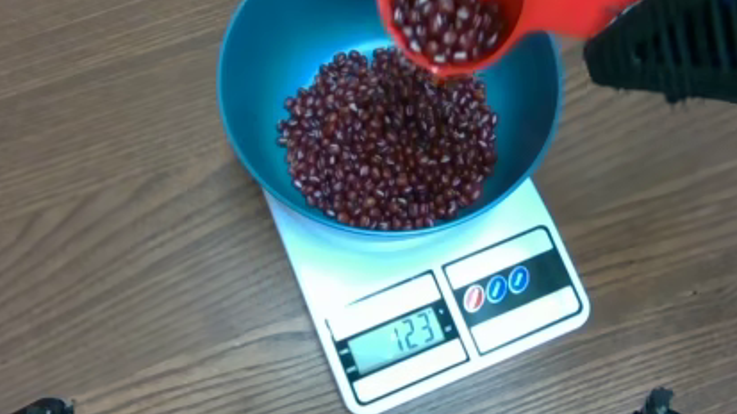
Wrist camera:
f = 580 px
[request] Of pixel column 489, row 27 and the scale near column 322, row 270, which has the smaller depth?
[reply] It's pixel column 489, row 27.
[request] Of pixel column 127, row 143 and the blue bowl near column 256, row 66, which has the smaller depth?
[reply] It's the blue bowl near column 256, row 66.
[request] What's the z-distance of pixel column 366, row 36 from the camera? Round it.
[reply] Estimated at 36 cm.
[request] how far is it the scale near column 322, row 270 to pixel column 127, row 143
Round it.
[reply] approx 16 cm
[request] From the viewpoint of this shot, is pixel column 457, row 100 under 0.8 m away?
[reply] Yes
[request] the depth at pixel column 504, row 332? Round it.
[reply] Pixel column 504, row 332 sits about 33 cm away.
